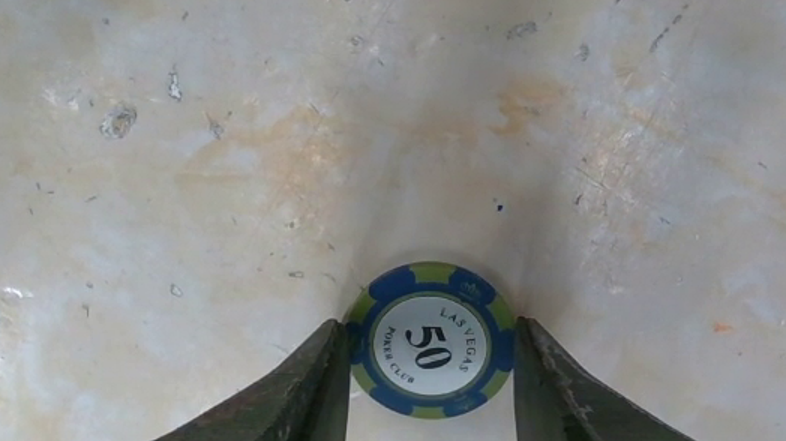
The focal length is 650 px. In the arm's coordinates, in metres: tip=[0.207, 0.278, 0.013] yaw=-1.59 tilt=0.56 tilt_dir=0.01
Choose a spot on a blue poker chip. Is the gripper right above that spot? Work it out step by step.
Blue poker chip: pixel (431, 317)
Going straight down, the gripper lands at: (434, 332)
Offset right in the image ≈ 0.000 m
Offset up in the image ≈ 0.004 m
Image right, in the arm's axes = (cos(yaw), sin(yaw)) = (cos(-1.59), sin(-1.59)) = (-0.019, -1.000)
Image up, in the arm's axes = (-sin(yaw), cos(yaw)) = (1.000, -0.019)
Move = offset right × image right + offset up × image up = 0.000 × (-0.019, -1.000) + 0.004 × (1.000, -0.019) = (0.004, 0.000) m
New position = tip + move = (0.207, 0.278) + (0.004, 0.000) = (0.211, 0.278) m
Distance to move = √(0.004² + 0.000²) = 0.004 m
Lined up (within 0.02 m)? 0.004 < 0.02, so yes
